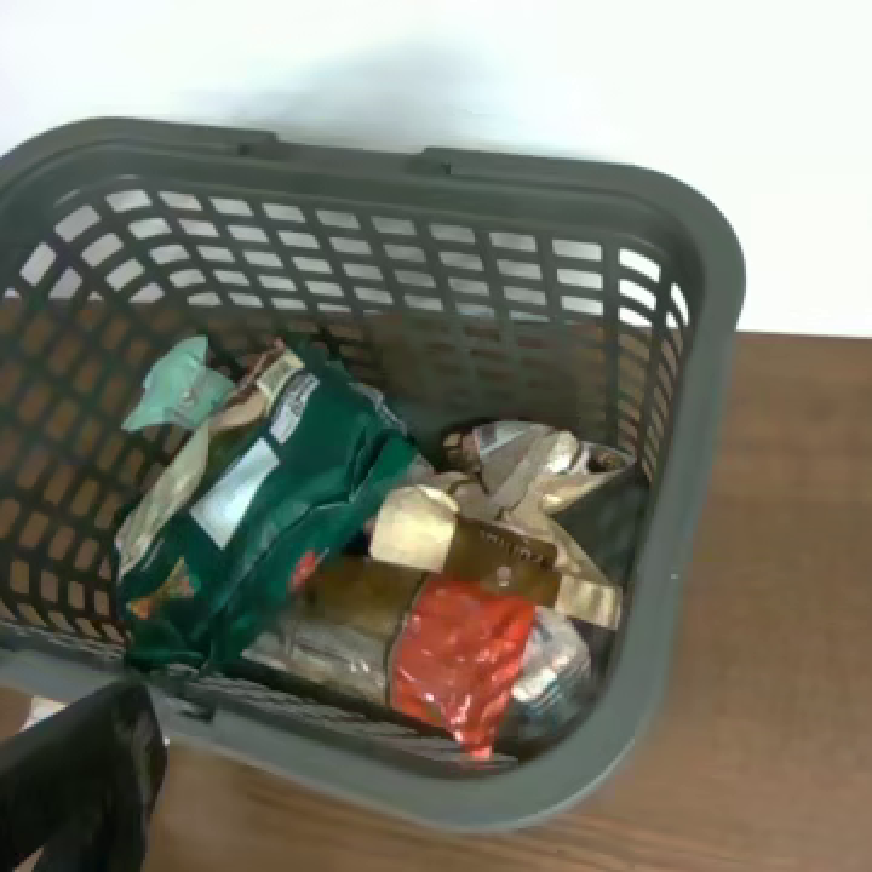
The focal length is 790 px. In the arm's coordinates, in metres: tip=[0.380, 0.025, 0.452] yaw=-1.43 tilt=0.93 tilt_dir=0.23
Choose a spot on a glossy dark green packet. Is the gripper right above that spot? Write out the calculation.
Glossy dark green packet: pixel (306, 451)
Spot straight below the gripper: (632, 834)
Offset right in the image ≈ -0.173 m
Offset up in the image ≈ 0.188 m
Image right, in the arm's axes = (cos(yaw), sin(yaw)) = (cos(-1.43), sin(-1.43)) = (0.140, -0.990)
Image up, in the arm's axes = (-sin(yaw), cos(yaw)) = (0.990, 0.140)
Move = offset right · image right + offset up · image up = -0.173 · (0.140, -0.990) + 0.188 · (0.990, 0.140) = (0.162, 0.198) m
Target = tip + move = (0.380, 0.025) + (0.162, 0.198) = (0.542, 0.223) m
Length of the move = √(0.162² + 0.198²) = 0.256 m
Lined up (within 0.02 m)? 0.256 ≥ 0.02, so no
